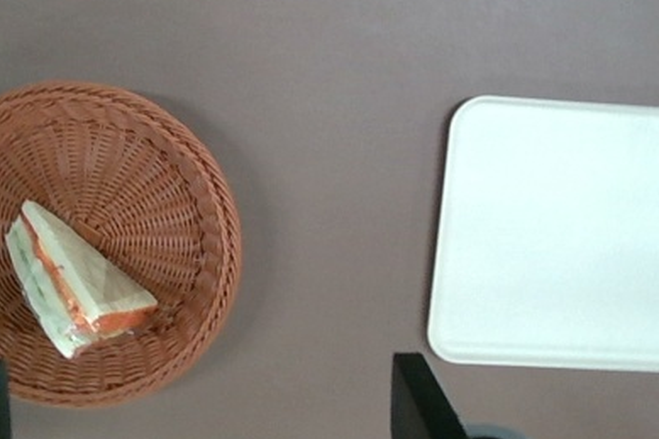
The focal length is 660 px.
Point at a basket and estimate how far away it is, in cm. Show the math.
Pixel: (161, 173)
Edges: (71, 83), (71, 405)
Apparent size = 405 - 83 = 322 px
Physical size ≈ 28.9 cm
Depth = focal length * physical size / apparent size = 660 * 28.9 / 322 = 59.2 cm
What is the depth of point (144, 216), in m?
0.609
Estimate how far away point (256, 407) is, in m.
0.658
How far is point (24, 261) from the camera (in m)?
0.564
